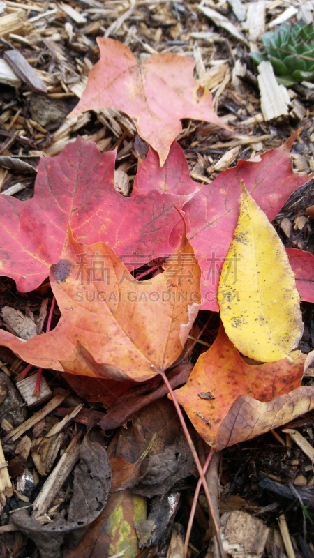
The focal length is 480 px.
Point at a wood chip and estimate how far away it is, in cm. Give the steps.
Location: (56, 479)
Endpoints: (34, 517), (79, 434)
Size in the image = sqrt((79 - 34)^2 + (517 - 434)^2) = 94 px
True size ≈ 3.8 cm
Depth = focal length * true size / size in the image = 480 * 3.8 / 94 = 19.4 cm
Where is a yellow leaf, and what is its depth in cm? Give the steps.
Location: (259, 289)
Endpoints: (242, 181), (268, 360)
Size in the image = sqrt((268 - 242)^2 + (360 - 181)^2) = 181 px
True size ≈ 7.4 cm
Depth = focal length * true size / size in the image = 480 * 7.4 / 181 = 19.6 cm
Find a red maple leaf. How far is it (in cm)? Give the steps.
Location: (147, 92)
Endpoints: (91, 70), (225, 127)
Size in the image = sqrt((225 - 91)^2 + (127 - 70)^2) = 146 px
True size ≈ 7.4 cm
Depth = focal length * true size / size in the image = 480 * 7.4 / 146 = 24.3 cm
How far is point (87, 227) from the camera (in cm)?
21.6
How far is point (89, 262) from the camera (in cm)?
19.0
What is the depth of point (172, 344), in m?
0.179
